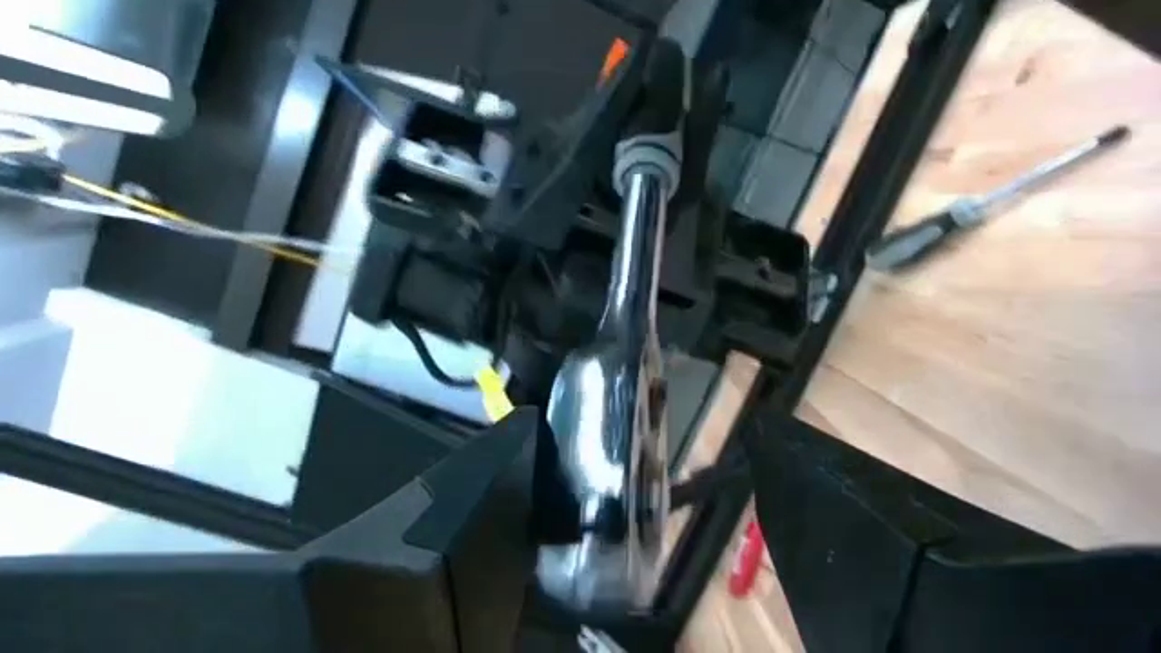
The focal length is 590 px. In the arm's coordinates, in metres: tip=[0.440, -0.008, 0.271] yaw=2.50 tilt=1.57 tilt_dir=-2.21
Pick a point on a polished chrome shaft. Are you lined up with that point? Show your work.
Polished chrome shaft: at (624, 311)
Going straight down, the gripper lands at: (647, 427)
Gap right in the picture ≈ 0.012 m (measured parallel to the ground, though from here the point appears left of the landing spot)
Gap up in the picture ≈ 0.024 m
Picture right, in the arm's axes = (cos(yaw), sin(yaw)) = (cos(2.50), sin(2.50)) = (-0.801, 0.598)
Picture up, in the arm's axes = (-sin(yaw), cos(yaw)) = (-0.598, -0.801)
Move = gap right * picture right + gap up * picture up = 0.012 * (-0.801, 0.598) + 0.024 * (-0.598, -0.801) = (-0.024, -0.012) m
Goal = tip + move = (0.440, -0.008) + (-0.024, -0.012) = (0.416, -0.020) m
Distance to move = sqrt((-0.024)^2 + (-0.012)^2) = 0.027 m
Lined up (within 0.02 m)? 0.027 >= 0.02, so no
